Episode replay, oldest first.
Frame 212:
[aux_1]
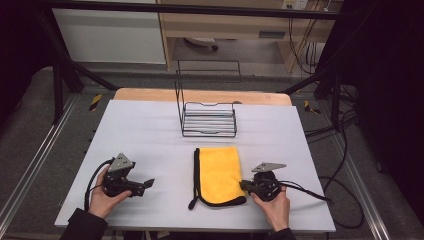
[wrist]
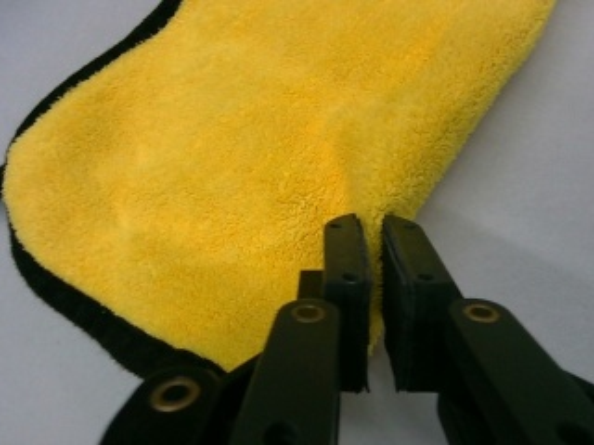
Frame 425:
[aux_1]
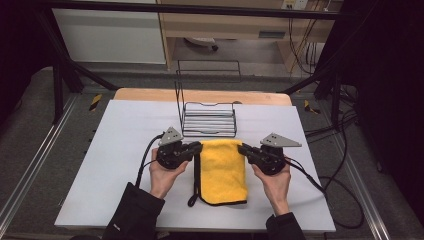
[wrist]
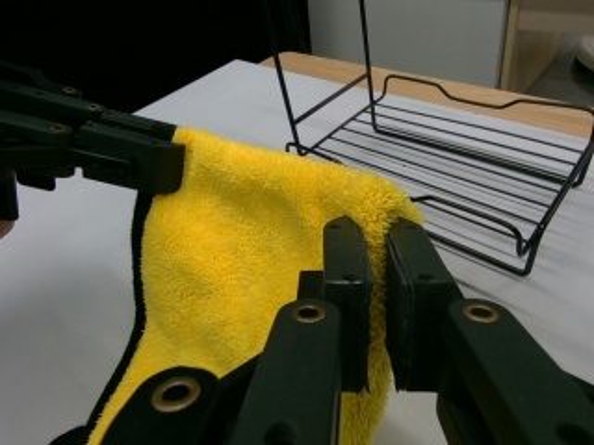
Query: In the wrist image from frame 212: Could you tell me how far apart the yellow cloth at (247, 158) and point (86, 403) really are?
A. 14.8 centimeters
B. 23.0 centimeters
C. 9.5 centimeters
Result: C
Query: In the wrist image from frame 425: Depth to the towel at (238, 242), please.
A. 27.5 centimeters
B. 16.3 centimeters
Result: B
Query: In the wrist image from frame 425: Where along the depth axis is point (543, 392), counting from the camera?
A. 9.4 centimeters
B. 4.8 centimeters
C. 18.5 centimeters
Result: B
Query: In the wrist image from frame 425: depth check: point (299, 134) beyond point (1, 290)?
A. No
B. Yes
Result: B
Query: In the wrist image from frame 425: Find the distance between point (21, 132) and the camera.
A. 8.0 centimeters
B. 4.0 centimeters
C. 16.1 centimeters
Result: C
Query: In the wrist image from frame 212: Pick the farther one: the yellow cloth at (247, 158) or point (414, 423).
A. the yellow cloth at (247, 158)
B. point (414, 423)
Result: A
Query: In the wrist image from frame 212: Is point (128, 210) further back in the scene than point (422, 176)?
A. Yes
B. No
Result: A
